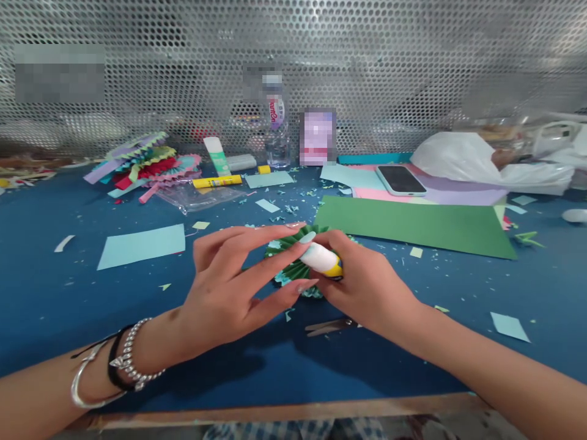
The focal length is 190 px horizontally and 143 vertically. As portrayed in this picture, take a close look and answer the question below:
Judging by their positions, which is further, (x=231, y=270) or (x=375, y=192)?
(x=375, y=192)

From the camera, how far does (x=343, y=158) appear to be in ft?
1.769

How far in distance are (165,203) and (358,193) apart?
1.293 feet

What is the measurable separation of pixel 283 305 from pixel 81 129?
0.976 m

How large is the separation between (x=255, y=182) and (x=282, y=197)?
9.8 cm

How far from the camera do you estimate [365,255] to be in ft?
0.513

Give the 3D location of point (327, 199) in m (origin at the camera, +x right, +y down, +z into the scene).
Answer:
(0.069, -0.055, 0.391)

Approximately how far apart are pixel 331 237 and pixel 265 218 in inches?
7.76

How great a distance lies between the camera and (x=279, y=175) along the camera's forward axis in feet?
1.567

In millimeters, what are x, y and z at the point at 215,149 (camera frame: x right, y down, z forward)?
(-163, -194, 401)

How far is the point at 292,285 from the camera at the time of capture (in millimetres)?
135

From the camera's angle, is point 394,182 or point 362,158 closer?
point 394,182

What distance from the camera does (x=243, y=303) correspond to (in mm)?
127

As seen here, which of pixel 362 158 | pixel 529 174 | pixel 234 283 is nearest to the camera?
pixel 234 283

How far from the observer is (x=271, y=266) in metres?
0.133

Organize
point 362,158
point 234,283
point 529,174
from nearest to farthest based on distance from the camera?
1. point 234,283
2. point 529,174
3. point 362,158

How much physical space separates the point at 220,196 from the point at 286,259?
1.011 feet

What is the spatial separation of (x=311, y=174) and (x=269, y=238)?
0.393m

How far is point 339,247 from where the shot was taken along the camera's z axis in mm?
164

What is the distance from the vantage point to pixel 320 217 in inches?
13.63

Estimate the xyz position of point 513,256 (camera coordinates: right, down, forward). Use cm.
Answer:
(32.7, 7.1, 27.8)

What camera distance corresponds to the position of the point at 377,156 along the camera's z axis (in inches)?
21.36
